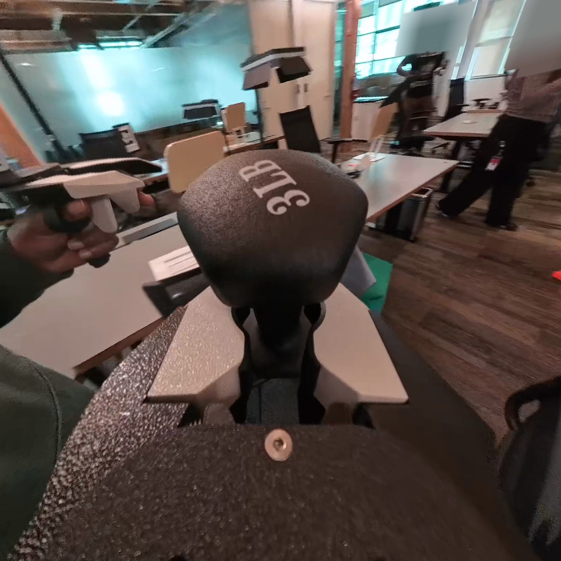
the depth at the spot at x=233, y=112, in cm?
234.1 centimetres from the camera.
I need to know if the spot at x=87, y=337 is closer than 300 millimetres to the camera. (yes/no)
No
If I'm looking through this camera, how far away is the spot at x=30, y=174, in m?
It's 0.229 metres away.
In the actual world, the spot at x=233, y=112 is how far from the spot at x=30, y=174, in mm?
Around 2642 millimetres.
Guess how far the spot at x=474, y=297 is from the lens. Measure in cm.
That's 161.6 centimetres.
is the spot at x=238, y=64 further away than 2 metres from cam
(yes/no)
Yes
